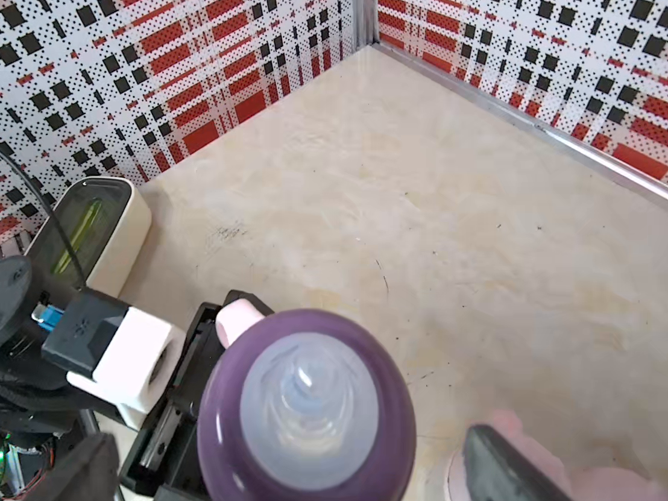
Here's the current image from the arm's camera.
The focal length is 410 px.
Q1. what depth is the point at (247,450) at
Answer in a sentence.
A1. The point at (247,450) sits about 11.5cm away.

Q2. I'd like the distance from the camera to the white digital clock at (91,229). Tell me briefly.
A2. 51.5cm from the camera.

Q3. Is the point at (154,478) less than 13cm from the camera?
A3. Nope

